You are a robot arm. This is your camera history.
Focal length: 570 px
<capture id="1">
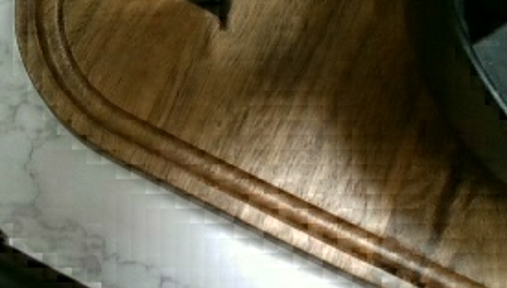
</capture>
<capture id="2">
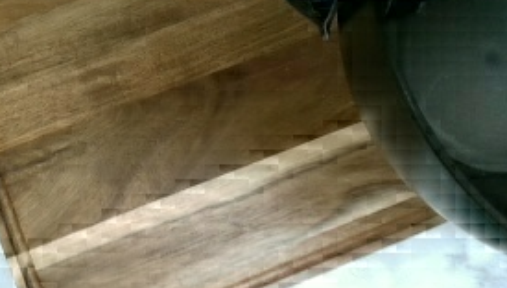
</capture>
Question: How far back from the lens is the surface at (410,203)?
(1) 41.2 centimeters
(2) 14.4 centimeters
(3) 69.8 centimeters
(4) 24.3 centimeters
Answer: (1)

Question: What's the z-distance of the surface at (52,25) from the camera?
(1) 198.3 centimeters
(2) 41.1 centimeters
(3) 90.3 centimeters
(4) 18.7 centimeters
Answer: (2)

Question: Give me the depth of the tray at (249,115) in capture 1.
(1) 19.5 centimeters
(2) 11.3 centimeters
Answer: (1)

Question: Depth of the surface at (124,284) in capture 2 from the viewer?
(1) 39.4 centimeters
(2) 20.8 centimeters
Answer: (1)

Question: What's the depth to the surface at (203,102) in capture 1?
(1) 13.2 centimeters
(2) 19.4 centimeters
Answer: (2)

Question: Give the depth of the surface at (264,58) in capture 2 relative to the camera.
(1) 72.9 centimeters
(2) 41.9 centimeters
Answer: (2)

